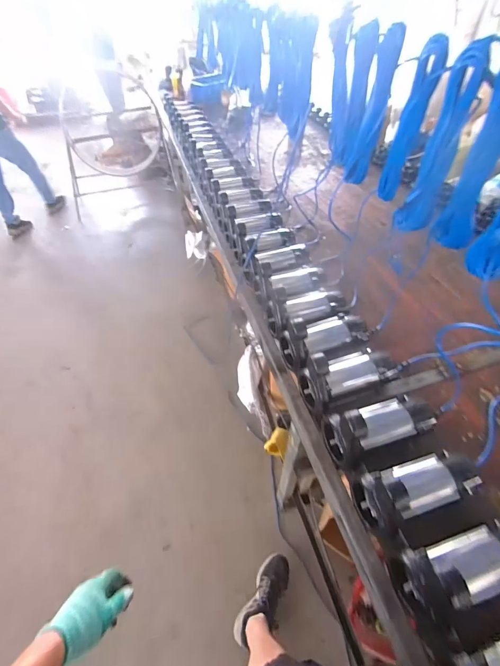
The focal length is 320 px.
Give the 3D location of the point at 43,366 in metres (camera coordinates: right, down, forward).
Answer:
(-1.182, 0.189, 1.821)

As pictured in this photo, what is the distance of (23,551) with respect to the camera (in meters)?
1.260

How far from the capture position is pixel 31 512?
52.90 inches

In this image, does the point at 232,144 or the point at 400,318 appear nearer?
the point at 400,318

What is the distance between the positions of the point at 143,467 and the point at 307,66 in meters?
1.725

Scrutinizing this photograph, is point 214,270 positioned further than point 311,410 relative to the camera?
Yes

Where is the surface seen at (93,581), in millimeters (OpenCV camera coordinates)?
(-246, 391, 501)

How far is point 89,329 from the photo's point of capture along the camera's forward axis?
2152 millimetres

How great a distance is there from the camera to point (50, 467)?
146.7 cm

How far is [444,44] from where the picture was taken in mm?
610

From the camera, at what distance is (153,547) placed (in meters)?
1.206

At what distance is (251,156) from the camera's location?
1814 mm

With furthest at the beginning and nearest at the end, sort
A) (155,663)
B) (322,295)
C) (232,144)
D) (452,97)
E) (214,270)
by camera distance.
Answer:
(214,270) → (232,144) → (155,663) → (322,295) → (452,97)

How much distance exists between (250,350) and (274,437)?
0.531m

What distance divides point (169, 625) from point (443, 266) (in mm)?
1568

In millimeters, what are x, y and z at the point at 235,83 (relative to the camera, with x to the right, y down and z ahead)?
(-74, -1269, 1620)

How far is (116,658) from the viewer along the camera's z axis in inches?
39.60

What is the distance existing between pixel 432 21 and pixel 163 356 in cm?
167.4

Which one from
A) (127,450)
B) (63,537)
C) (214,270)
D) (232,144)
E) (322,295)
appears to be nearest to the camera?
(322,295)

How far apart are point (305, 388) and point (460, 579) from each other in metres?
0.437

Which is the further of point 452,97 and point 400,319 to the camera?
point 400,319

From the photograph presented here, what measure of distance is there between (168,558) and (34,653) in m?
0.946

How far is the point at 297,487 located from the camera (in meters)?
1.181
